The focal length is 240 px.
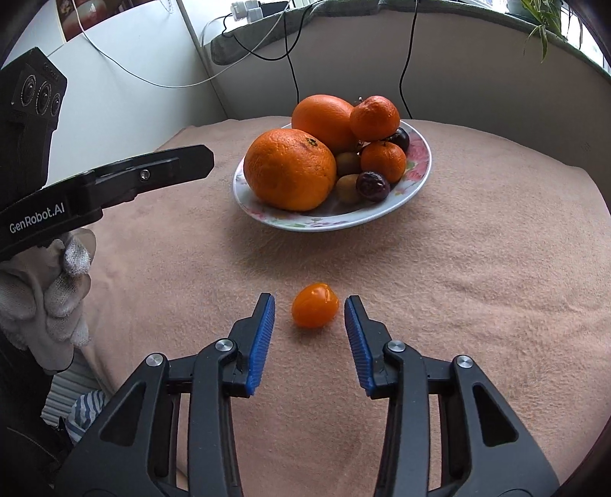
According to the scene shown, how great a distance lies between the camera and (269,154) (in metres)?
0.153

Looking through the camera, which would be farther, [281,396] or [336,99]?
[336,99]

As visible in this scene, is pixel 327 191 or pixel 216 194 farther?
pixel 216 194

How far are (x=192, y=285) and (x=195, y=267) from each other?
1.8 centimetres

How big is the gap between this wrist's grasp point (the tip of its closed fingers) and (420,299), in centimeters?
6.9

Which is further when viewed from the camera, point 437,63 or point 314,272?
point 437,63

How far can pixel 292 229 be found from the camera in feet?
0.489

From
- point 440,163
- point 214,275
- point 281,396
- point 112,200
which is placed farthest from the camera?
point 440,163

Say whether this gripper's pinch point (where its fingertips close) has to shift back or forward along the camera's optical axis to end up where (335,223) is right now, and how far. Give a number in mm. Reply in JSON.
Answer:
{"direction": "forward", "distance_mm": 19}

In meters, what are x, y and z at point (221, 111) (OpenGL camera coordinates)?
(-0.246, 0.373, -0.568)

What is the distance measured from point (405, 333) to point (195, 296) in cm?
15.6

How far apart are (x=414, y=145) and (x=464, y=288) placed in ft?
0.426

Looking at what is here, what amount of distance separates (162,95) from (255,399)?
23.86 inches

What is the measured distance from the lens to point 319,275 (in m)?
0.159

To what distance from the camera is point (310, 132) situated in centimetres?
19.3

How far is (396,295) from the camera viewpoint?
0.137 m

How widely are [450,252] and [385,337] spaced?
0.321 ft

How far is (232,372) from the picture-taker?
69 millimetres

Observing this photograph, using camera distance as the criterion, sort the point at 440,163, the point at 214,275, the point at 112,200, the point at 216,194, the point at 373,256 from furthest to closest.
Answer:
the point at 216,194
the point at 440,163
the point at 214,275
the point at 373,256
the point at 112,200

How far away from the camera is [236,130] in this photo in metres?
0.356

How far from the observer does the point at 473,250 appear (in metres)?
0.140

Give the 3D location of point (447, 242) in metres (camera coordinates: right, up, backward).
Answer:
(0.102, -0.001, -0.149)

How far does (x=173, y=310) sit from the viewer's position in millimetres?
167

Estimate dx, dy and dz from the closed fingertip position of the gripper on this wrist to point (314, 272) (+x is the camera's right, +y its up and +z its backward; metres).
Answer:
(0.004, 0.015, -0.032)

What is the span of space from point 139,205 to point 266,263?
0.930ft

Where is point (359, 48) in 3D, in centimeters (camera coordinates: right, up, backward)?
(9.2, 34.0, -30.3)

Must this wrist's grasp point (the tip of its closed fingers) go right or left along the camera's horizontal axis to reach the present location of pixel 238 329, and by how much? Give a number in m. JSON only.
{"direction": "left", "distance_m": 0.030}
